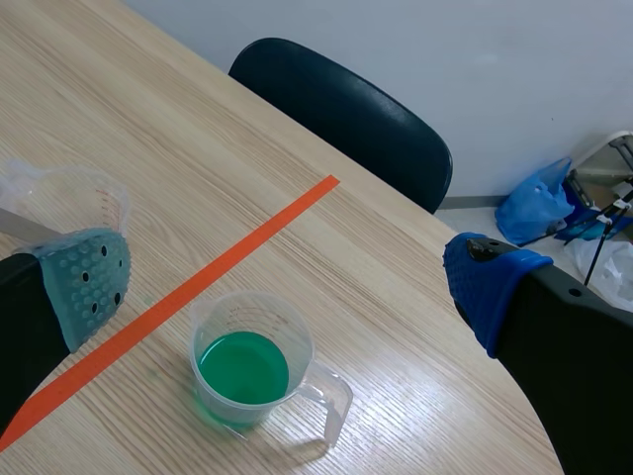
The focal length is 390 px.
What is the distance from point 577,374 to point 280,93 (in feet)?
2.176

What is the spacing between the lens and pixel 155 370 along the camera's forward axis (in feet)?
1.091

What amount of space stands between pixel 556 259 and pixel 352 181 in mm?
1709

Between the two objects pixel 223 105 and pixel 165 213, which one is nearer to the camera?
pixel 165 213

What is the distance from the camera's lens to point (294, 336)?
0.324m

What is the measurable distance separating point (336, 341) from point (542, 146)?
64.81 inches

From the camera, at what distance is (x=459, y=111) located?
1.339m

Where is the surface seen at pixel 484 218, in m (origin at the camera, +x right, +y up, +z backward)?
(0.790, 0.085, -1.885)

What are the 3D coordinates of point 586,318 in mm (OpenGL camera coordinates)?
(47, -15, -68)

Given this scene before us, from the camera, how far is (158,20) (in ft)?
2.669

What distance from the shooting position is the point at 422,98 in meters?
1.239

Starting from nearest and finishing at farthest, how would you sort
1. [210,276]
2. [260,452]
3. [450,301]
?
[260,452], [210,276], [450,301]

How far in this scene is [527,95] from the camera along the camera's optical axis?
1384 millimetres

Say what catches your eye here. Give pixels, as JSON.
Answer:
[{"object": "green beaker", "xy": [253, 370]}]

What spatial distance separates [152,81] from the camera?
1.936 ft

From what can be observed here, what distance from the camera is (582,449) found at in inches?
2.77

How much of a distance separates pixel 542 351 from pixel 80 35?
30.25 inches
